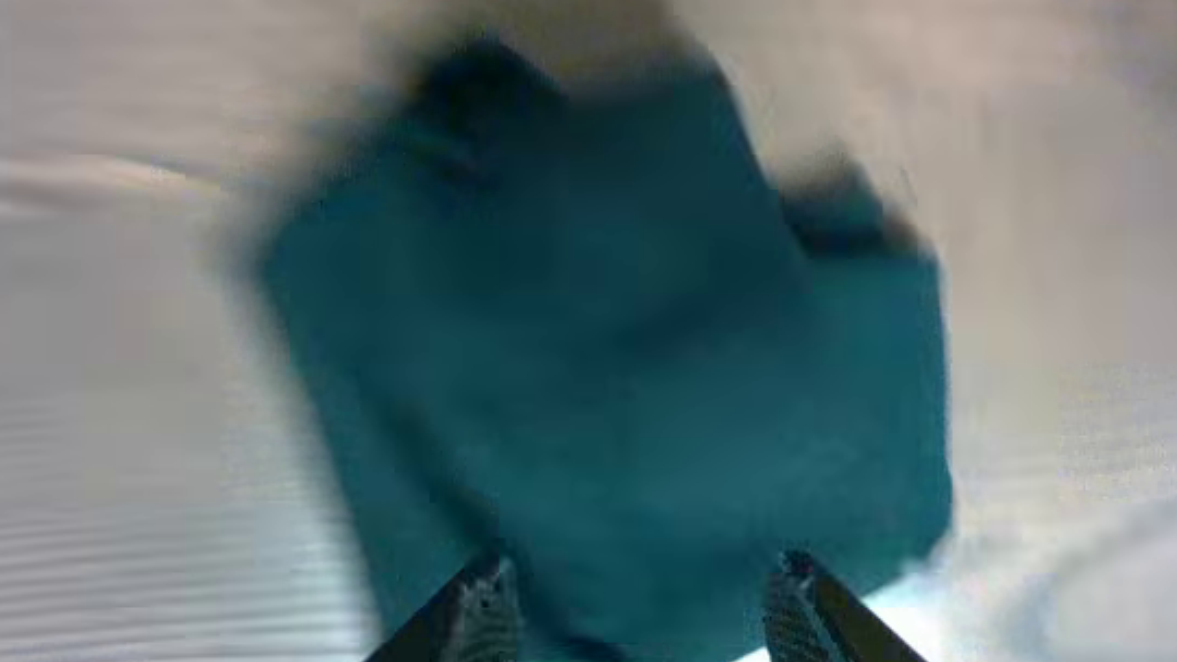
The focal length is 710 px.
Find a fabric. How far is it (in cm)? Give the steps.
Pixel: (617, 340)
Edges: (525, 61), (732, 655)
Span in pixels = sqrt((732 - 525)^2 + (655 - 61)^2) = 629 px
Physical span ≈ 23.2 cm
Distance from the camera = focal length * physical span / span in pixels = 710 * 23.2 / 629 = 26.2 cm
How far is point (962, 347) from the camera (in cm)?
27.3
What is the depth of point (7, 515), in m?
0.25
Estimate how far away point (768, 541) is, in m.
0.26
